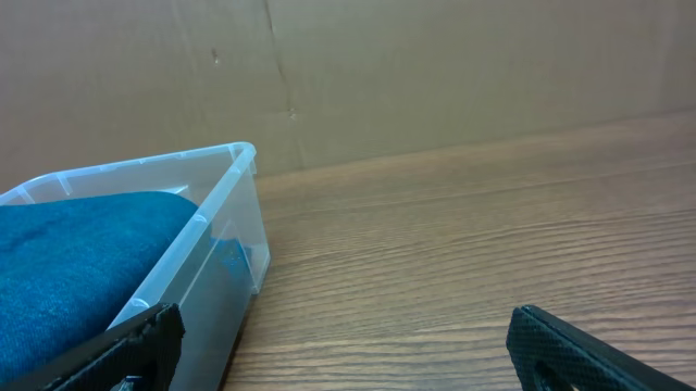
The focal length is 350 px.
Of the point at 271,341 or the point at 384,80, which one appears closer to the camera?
the point at 271,341

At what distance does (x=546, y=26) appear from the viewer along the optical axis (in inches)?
21.39

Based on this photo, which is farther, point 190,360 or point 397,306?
point 397,306

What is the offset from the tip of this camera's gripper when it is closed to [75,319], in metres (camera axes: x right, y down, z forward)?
(-0.145, 0.033, 0.093)

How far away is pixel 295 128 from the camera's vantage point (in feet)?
2.036

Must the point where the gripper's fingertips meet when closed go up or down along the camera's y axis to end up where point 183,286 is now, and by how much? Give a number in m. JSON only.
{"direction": "down", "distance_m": 0.021}

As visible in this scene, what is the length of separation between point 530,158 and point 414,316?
0.350 metres

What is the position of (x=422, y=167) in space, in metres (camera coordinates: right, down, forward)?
(0.124, -0.042, 0.562)

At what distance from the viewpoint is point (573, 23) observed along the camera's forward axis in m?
0.541

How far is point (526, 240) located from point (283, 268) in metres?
0.265

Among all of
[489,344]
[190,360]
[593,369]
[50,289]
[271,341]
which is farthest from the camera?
[271,341]

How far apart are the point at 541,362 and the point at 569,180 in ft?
1.488

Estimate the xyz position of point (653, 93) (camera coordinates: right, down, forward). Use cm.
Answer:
(51.5, -16.8, 58.4)

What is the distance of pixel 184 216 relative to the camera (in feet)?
0.991

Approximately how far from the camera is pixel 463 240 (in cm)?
38.9

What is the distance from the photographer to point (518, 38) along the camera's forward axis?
552 mm

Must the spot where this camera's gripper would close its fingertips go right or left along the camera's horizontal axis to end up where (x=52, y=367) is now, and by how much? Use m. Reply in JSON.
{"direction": "left", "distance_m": 0.050}

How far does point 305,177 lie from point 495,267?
35.8 centimetres

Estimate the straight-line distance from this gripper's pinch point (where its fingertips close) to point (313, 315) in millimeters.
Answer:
251

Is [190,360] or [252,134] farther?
[252,134]

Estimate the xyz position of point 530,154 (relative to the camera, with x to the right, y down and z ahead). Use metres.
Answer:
(0.285, -0.061, 0.540)

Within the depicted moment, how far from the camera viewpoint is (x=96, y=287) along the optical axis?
0.208 metres

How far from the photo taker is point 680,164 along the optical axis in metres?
0.445

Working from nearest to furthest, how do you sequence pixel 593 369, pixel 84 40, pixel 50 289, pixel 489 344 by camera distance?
pixel 593 369, pixel 50 289, pixel 489 344, pixel 84 40

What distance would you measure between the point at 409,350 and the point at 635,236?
0.858ft

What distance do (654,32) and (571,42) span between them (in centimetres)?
12.3

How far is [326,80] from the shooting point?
585mm
